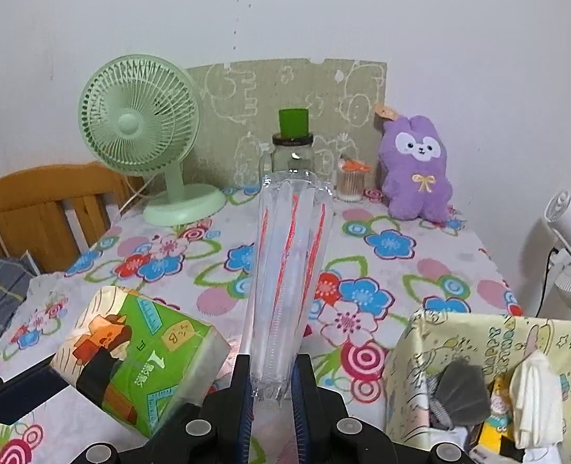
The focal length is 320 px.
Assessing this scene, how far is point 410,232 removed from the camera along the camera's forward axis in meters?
0.52

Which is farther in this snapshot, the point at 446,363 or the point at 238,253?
the point at 238,253

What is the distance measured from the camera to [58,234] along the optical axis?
0.80 meters

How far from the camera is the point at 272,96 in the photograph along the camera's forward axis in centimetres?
62.6

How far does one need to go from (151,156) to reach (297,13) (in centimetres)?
39.7

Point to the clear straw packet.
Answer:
[287,286]

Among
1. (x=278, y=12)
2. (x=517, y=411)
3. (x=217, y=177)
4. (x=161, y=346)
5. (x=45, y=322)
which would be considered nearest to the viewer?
(x=161, y=346)

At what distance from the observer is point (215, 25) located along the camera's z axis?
0.56 meters

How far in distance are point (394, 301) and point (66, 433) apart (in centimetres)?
39.7

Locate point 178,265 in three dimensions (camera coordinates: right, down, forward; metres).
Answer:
(-0.159, 0.047, 0.458)

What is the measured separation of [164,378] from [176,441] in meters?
0.04

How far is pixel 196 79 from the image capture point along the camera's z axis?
61.5 centimetres

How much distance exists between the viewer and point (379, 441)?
0.06m

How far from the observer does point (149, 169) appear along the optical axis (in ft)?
1.68

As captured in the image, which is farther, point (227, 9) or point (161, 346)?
point (227, 9)

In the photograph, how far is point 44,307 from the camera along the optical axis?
1.231 feet

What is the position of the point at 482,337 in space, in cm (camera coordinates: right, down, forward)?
(15.7, 7.7, 21.1)

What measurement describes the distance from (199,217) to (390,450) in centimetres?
56.6
